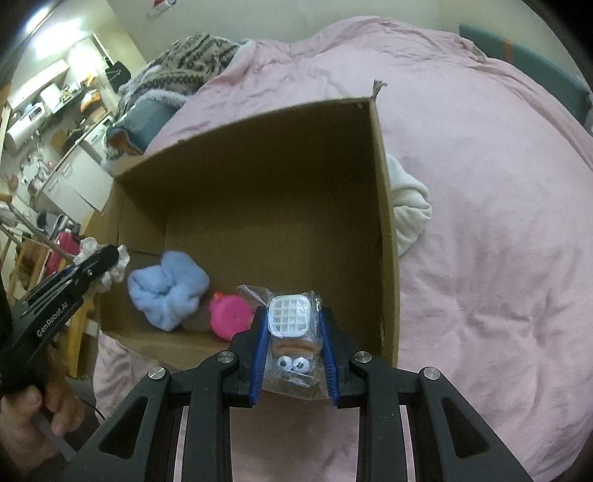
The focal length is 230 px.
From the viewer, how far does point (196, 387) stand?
60mm

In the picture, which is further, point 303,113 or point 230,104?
point 230,104

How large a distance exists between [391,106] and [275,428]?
1.761 ft

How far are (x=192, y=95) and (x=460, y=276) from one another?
32.56 inches

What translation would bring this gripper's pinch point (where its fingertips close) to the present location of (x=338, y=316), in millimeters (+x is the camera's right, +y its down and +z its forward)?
(38, 18, 72)

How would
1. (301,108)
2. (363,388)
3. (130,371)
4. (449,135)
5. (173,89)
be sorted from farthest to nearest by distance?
(173,89)
(449,135)
(130,371)
(301,108)
(363,388)

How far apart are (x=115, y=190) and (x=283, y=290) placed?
0.760ft

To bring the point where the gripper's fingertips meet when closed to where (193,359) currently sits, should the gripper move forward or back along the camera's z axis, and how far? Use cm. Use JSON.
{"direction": "forward", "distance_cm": 2.6}

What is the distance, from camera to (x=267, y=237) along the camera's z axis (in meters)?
0.237

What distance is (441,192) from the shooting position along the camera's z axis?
0.232m

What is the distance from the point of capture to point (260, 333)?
9.4 cm

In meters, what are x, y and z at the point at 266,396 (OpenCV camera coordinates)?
(-0.027, 0.130, 0.182)

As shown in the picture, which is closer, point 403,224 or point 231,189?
point 403,224

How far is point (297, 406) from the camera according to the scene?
0.557 ft

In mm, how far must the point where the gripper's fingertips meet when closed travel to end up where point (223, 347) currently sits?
106

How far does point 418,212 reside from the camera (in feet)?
0.658

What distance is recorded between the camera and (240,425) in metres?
0.172

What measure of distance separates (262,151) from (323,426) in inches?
9.60

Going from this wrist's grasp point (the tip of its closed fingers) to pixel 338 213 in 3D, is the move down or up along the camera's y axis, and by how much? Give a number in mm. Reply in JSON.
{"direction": "up", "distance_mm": 79}

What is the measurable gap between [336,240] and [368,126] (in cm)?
11.0

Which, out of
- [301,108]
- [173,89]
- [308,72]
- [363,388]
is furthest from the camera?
[308,72]

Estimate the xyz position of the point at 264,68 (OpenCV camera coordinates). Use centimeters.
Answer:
(-13.2, -82.5, 73.6)

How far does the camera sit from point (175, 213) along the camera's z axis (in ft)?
0.934

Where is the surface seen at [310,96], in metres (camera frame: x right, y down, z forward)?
(0.040, -0.425, 0.497)

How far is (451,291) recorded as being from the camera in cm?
18.6

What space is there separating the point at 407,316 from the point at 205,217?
0.253 meters

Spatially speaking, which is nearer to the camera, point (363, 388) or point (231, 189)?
point (363, 388)
